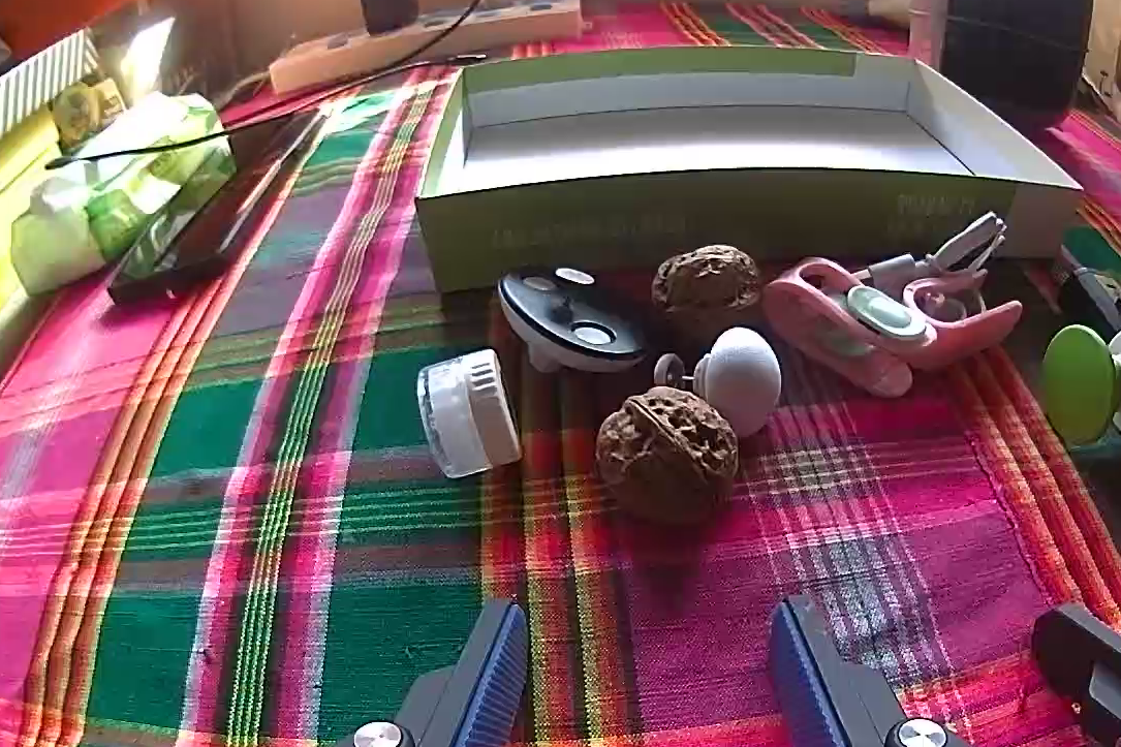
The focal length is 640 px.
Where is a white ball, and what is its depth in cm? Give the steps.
Position in the image: (747, 376)
Opposite edges: (712, 347), (774, 411)
Apparent size = sqrt((774 - 712)**2 + (411 - 347)**2) = 89 px
True size ~ 2.1 cm
Depth = focal length * true size / apparent size = 640 * 2.1 / 89 = 15.1 cm
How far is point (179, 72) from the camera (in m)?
0.370
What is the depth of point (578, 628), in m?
0.126
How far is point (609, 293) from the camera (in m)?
0.172
